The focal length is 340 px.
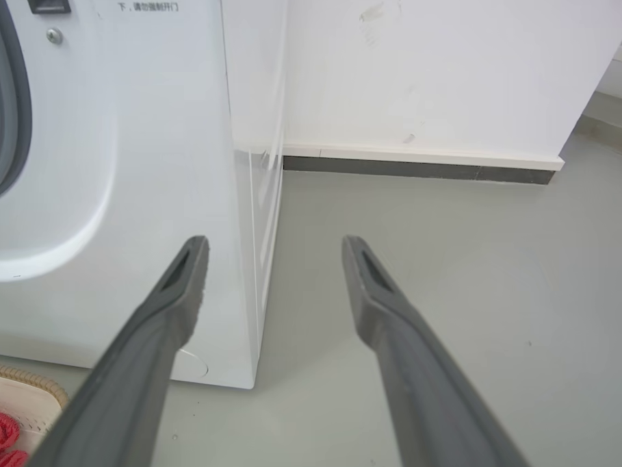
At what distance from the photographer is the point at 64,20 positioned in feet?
0.550

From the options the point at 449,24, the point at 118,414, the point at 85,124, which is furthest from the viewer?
the point at 449,24

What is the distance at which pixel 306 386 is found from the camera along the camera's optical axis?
497 millimetres

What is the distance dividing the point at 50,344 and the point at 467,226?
31.64 inches

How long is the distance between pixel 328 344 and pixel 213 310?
0.276 metres

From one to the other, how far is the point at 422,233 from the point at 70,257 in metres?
0.668

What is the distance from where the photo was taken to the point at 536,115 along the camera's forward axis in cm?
80.7

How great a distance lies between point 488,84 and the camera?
2.499ft

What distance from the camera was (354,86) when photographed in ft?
2.523

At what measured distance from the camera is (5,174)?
0.778ft

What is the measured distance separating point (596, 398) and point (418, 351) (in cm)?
62.2

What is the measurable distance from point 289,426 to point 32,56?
1.571ft

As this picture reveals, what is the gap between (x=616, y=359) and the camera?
56.5 cm

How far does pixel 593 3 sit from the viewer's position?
65.9cm

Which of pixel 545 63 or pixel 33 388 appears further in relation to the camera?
pixel 545 63

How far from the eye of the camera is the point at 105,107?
7.68 inches

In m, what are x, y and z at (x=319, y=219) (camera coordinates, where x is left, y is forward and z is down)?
(-0.017, 0.785, -0.033)

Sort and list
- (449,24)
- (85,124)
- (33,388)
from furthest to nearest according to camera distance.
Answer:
(449,24)
(33,388)
(85,124)

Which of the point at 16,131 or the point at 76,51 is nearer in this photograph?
the point at 76,51

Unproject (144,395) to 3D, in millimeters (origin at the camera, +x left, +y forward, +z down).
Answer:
(32, 61, 31)

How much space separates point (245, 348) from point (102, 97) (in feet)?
0.946

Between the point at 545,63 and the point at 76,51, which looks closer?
the point at 76,51

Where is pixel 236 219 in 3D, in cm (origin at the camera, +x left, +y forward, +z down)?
(5.5, 24.5, -1.1)
